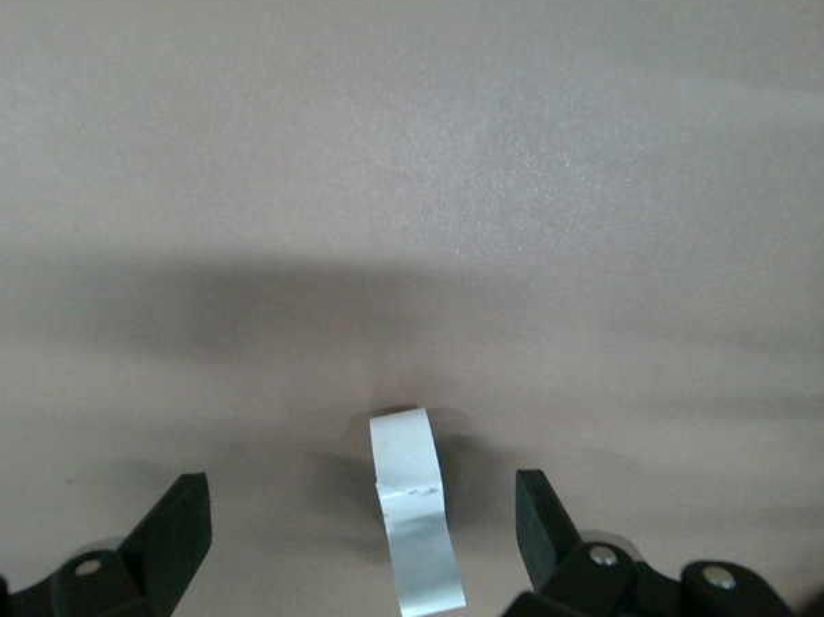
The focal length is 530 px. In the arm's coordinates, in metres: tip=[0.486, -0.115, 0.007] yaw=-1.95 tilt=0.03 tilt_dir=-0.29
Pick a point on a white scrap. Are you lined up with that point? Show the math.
White scrap: at (414, 528)
Where the gripper would land: (364, 473)
Gap right in the picture ≈ 0.015 m
Gap up in the picture ≈ -0.008 m
Picture right, in the arm's axes = (cos(yaw), sin(yaw)) = (cos(-1.95), sin(-1.95)) = (-0.370, -0.929)
Picture up, in the arm's axes = (-sin(yaw), cos(yaw)) = (0.929, -0.370)
Move = gap right × picture right + gap up × picture up = 0.015 × (-0.370, -0.929) + (-0.008) × (0.929, -0.370) = (-0.013, -0.011) m
New position = tip + move = (0.486, -0.115) + (-0.013, -0.011) = (0.473, -0.126) m
Distance to move = √((-0.013)² + (-0.011)²) = 0.017 m
Lined up (within 0.02 m)? 0.017 < 0.02, so yes
